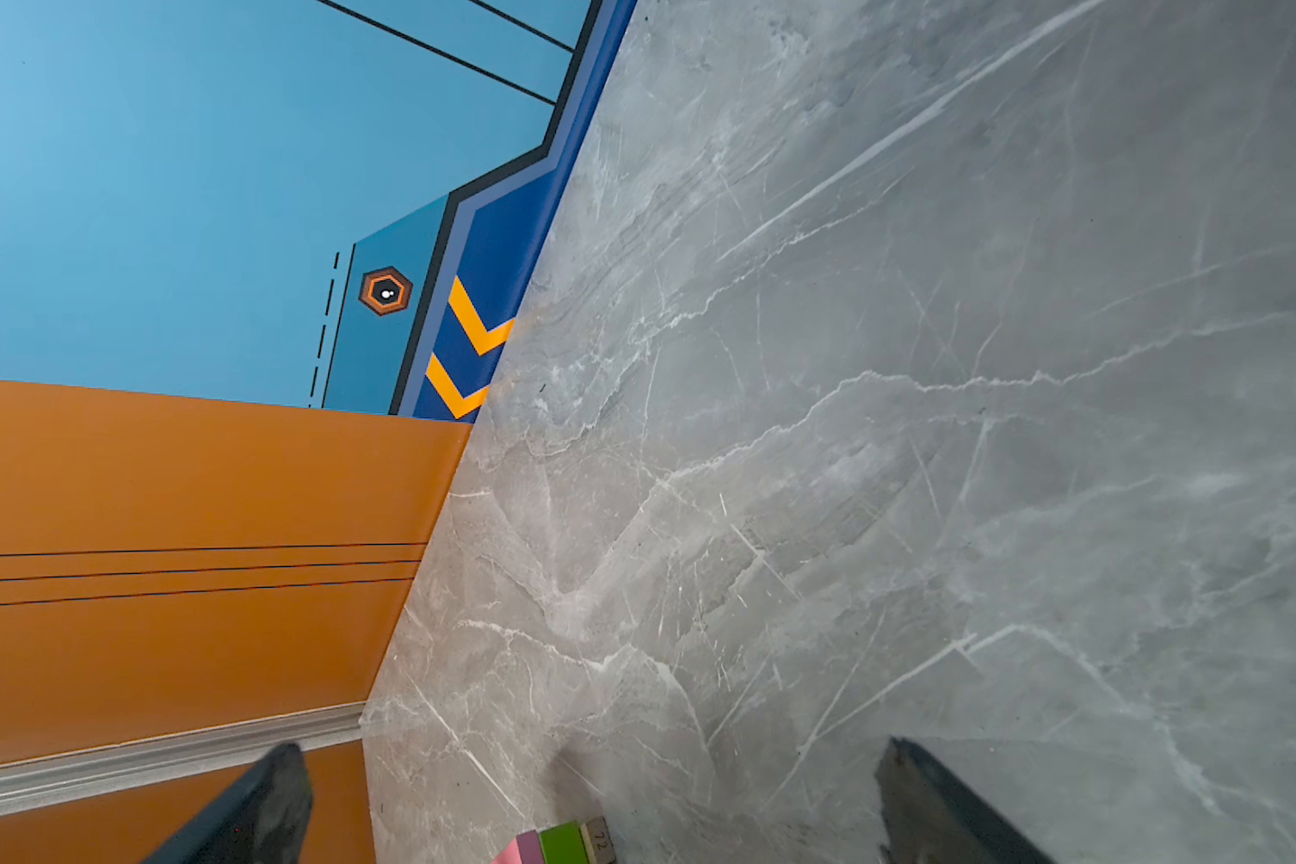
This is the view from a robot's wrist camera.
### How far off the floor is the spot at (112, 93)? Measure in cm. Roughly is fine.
30

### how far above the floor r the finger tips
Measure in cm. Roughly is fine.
18

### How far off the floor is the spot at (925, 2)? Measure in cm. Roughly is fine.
0

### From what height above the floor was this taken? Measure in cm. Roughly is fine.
23

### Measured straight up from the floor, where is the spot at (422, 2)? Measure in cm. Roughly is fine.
13

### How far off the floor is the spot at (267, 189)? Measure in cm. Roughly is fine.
21

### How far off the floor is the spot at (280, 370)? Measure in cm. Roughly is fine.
18

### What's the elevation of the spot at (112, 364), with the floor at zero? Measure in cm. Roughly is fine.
30

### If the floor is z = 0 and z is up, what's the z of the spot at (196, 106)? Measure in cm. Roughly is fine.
25

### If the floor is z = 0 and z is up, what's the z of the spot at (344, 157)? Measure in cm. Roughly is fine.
16

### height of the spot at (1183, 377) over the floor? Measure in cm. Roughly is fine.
0

